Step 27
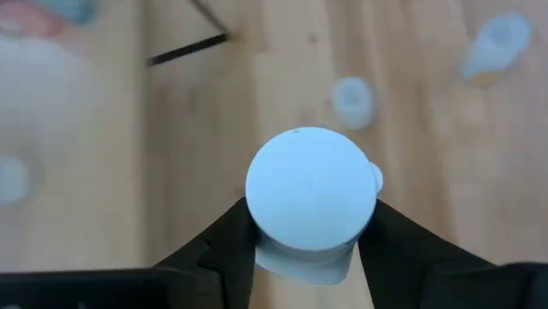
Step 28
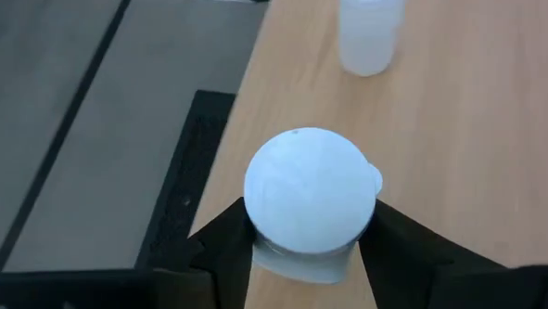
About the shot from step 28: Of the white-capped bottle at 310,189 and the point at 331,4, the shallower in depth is the white-capped bottle at 310,189.
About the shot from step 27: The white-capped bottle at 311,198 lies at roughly 3.3 in from the camera.
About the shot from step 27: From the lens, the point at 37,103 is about 9.4 in away.
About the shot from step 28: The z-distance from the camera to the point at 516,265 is 5.4 in.
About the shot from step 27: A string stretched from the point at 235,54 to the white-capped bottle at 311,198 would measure 12.1 in.
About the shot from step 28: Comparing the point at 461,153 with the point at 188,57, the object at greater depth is the point at 188,57.
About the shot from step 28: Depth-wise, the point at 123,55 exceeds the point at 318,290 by 50.8 in.
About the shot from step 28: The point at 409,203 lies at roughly 6.1 in from the camera.
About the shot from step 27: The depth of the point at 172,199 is 14.0 in.
